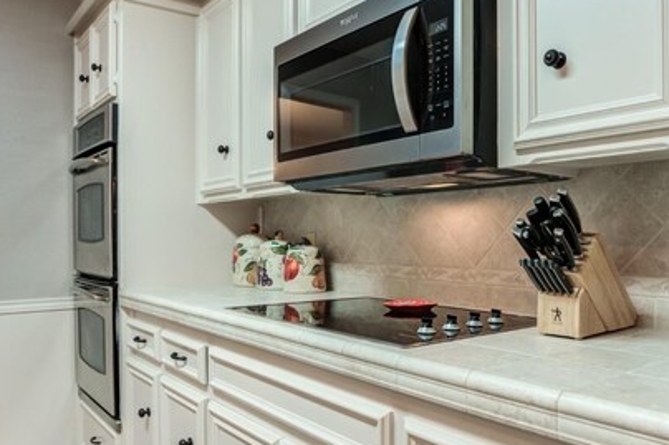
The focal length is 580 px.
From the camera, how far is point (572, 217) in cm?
117

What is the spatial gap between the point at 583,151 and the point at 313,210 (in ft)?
4.77

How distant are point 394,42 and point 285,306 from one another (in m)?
0.88

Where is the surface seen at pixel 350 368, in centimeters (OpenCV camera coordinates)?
(3, 29, 116)

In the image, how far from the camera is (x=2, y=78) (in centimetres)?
290

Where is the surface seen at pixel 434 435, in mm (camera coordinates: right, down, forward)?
(171, 362, 977)

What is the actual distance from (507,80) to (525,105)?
0.27ft

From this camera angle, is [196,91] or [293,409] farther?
[196,91]

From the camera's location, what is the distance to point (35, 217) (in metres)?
2.95

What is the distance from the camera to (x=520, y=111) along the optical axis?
1216mm

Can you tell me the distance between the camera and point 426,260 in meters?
1.88

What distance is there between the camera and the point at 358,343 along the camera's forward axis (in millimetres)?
1159

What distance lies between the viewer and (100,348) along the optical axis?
260 centimetres

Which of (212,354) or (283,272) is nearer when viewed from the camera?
(212,354)

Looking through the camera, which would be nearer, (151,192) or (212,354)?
(212,354)

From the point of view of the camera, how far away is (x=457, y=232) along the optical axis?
175 centimetres

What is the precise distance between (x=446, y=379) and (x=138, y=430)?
171cm

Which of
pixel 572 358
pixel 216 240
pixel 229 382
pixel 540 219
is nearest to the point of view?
pixel 572 358

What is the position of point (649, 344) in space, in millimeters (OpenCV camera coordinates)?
(608, 236, 1078)

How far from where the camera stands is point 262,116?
7.06ft

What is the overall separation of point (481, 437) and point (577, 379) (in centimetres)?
18

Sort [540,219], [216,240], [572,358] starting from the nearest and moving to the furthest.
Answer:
1. [572,358]
2. [540,219]
3. [216,240]

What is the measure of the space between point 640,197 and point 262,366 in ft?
3.26
